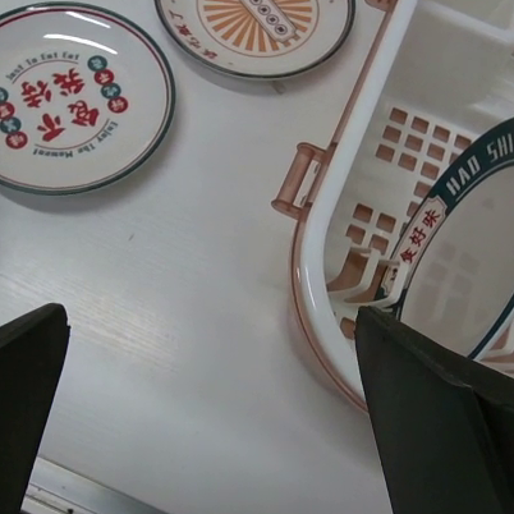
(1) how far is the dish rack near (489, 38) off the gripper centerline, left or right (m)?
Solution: right by 0.209
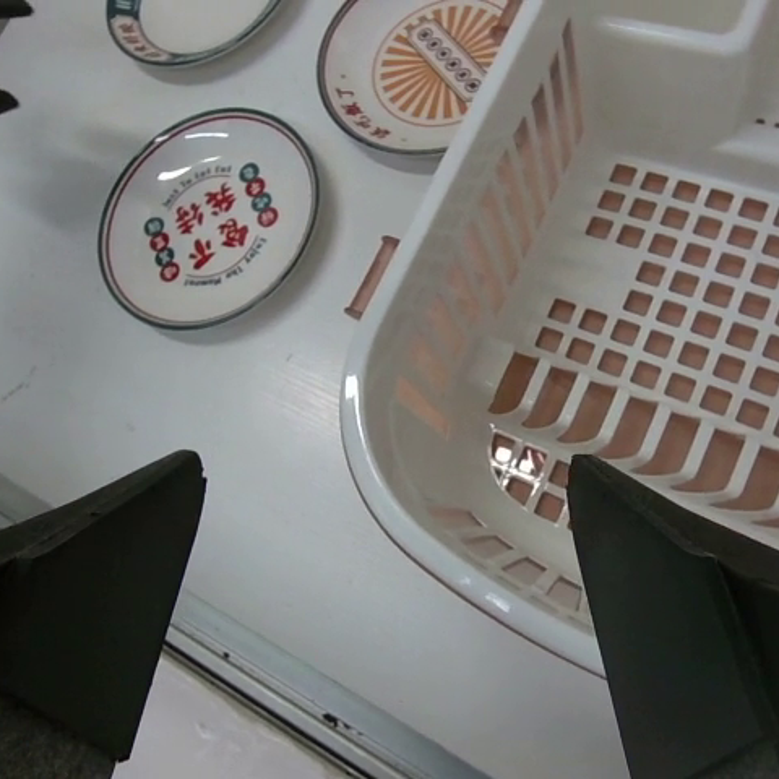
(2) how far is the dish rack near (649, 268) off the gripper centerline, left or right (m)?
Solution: right by 0.165
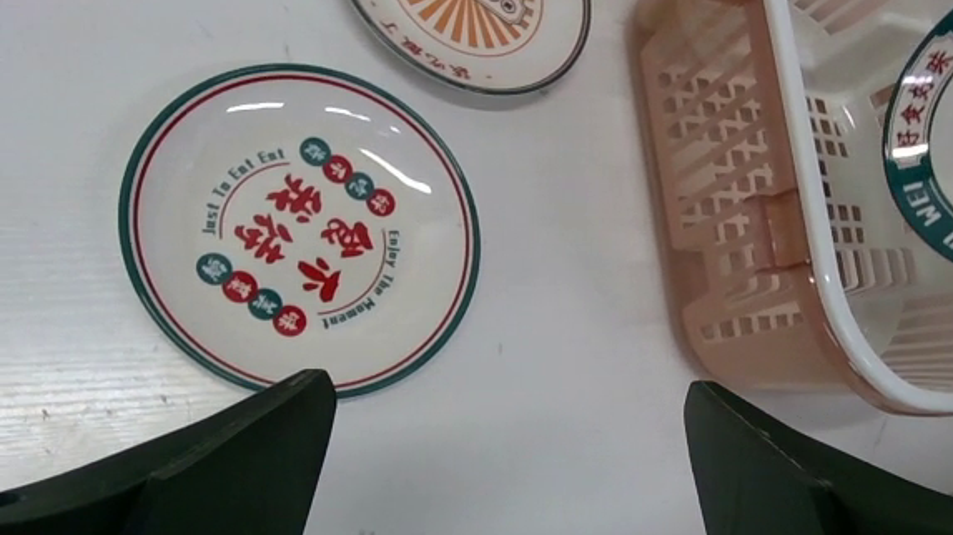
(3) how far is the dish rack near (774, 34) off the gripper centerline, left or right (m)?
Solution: right by 0.144
